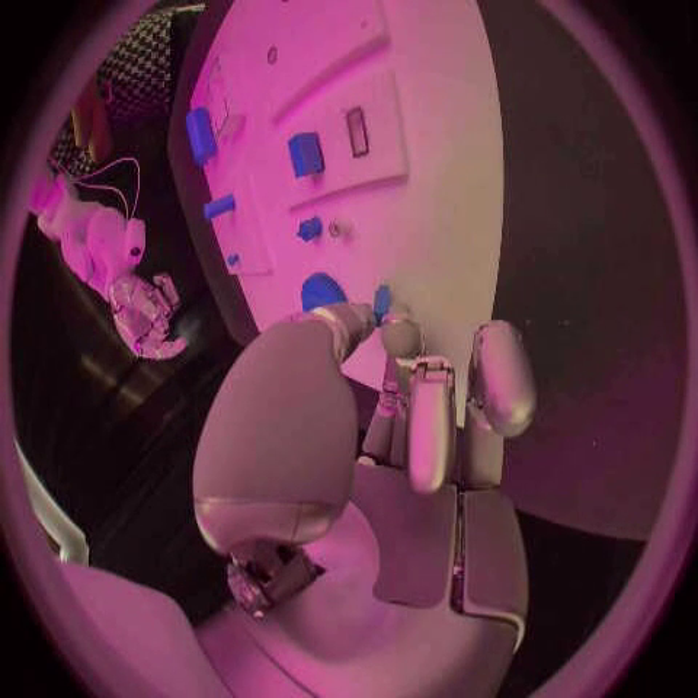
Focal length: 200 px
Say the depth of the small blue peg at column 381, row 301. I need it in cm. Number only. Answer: 13.3
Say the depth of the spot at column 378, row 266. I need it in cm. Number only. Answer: 14.2
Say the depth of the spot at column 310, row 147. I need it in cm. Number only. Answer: 10.3
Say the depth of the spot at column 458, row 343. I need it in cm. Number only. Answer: 13.0
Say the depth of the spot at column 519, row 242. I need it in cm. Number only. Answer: 7.7
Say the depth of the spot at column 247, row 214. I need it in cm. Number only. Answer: 19.7
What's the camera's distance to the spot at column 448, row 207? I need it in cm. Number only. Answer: 9.1
